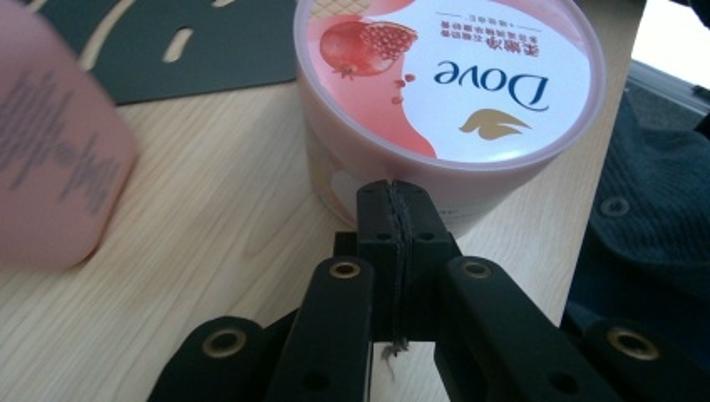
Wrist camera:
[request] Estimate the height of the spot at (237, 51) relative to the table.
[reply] About 0.000 metres
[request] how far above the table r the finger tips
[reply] About 0.043 metres
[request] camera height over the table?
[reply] About 0.148 metres
